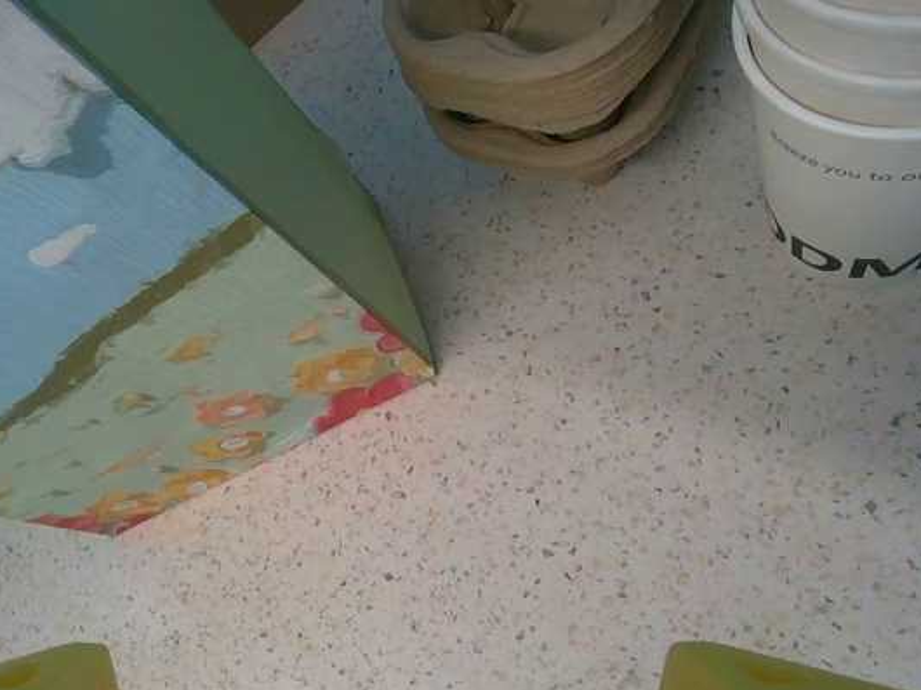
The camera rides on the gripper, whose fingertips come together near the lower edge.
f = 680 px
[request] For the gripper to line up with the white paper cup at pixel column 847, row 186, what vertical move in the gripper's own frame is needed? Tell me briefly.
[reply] About 4.9 centimetres up.
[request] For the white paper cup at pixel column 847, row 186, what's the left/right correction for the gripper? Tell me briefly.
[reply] Should be 12.6 centimetres to the right.
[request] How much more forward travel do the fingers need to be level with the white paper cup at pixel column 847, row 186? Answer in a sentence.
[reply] That'd be 12.5 centimetres.
